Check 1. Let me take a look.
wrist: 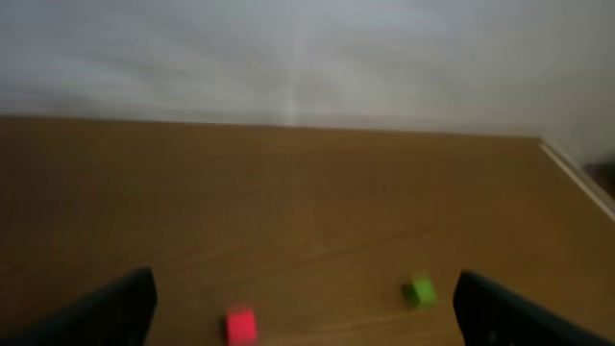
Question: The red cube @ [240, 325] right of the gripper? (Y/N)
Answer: N

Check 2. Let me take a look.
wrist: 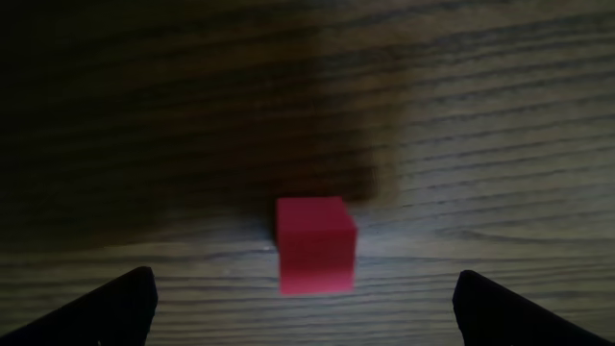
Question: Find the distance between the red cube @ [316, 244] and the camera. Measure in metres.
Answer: It's roughly 0.100 metres from the lens.

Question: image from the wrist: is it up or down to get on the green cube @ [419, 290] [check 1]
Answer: Down in the wrist-cam view.

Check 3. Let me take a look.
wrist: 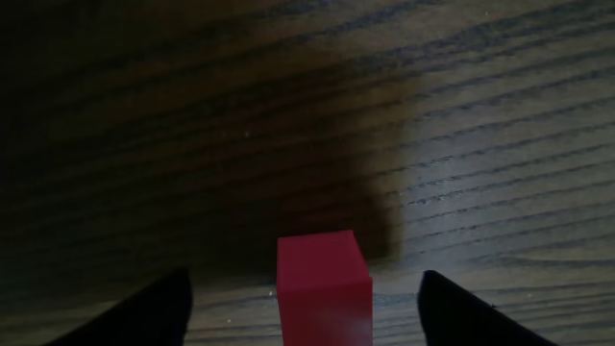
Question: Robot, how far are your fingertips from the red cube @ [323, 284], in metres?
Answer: Approximately 0.019 metres.

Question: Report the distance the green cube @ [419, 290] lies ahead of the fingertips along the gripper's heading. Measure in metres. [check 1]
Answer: 0.215 metres.

